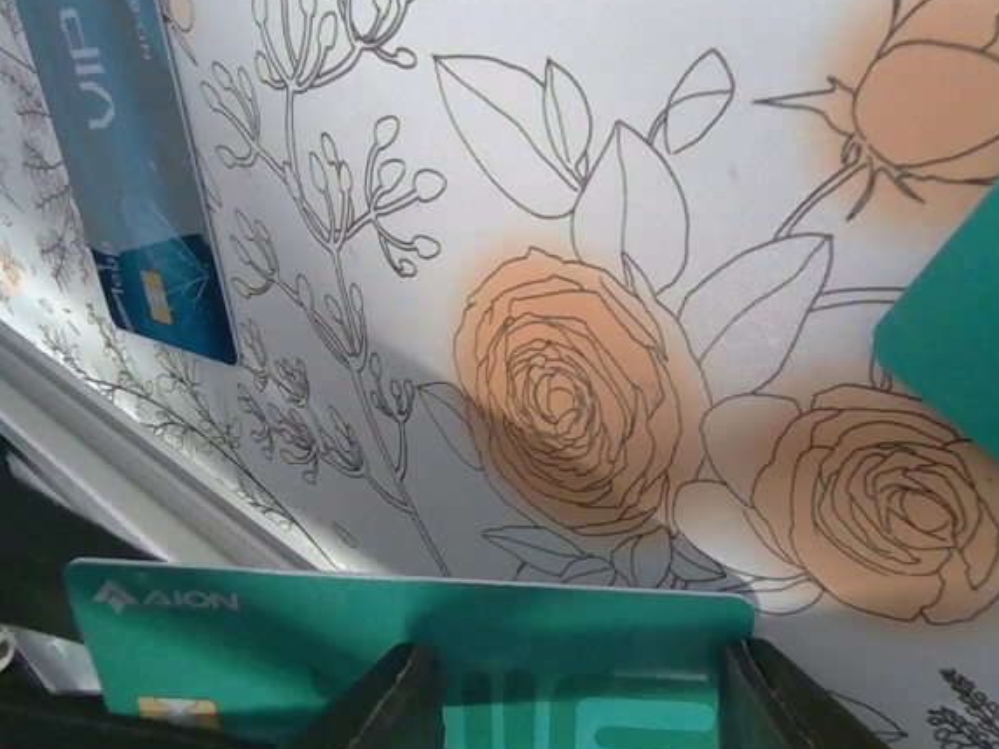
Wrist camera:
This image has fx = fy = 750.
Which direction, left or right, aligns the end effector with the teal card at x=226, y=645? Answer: left
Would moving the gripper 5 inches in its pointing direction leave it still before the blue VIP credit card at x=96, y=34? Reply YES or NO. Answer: NO
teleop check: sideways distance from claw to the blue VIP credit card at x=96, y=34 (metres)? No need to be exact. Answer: left 0.09 metres
